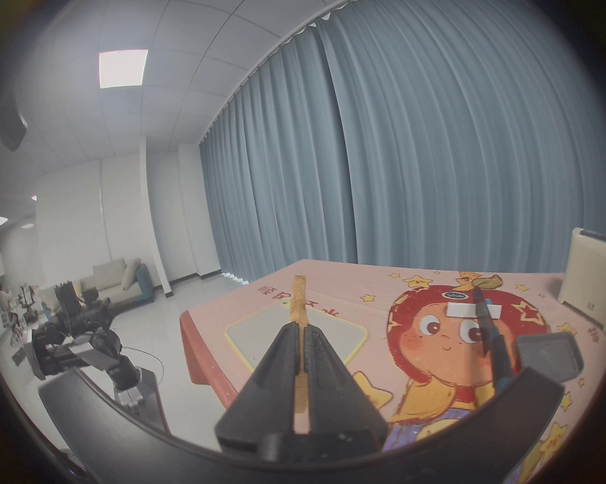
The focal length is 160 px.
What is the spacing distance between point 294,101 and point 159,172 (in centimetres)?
325.2

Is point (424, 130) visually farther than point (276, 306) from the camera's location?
Yes

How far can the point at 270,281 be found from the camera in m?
0.59

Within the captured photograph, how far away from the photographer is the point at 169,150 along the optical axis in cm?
266.7

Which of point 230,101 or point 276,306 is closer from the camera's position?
point 276,306

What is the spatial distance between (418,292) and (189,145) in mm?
4273

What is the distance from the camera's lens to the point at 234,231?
242.9 cm

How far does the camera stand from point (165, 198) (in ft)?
8.92

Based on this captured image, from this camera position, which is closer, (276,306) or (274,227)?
(276,306)

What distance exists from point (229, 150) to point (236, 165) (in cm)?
35.2

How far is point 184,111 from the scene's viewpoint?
1755 millimetres

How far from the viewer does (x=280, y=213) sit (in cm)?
164.5

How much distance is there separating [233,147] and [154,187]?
7.072 feet

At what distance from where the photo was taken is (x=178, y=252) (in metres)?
2.94

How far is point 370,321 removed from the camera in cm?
30.0

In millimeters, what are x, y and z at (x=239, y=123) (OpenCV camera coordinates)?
(-847, -1574, 1804)

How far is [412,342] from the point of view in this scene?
0.22 metres

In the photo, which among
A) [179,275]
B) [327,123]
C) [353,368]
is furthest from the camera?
[179,275]

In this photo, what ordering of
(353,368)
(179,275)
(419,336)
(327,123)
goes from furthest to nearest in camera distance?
(179,275), (327,123), (419,336), (353,368)

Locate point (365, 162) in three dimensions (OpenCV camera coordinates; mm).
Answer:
(416, -529, 981)

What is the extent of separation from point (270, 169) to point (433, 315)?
168.8 centimetres

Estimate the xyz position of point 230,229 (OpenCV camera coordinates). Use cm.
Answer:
(-115.7, -20.2, 250.8)

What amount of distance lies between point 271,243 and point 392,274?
1.50 metres
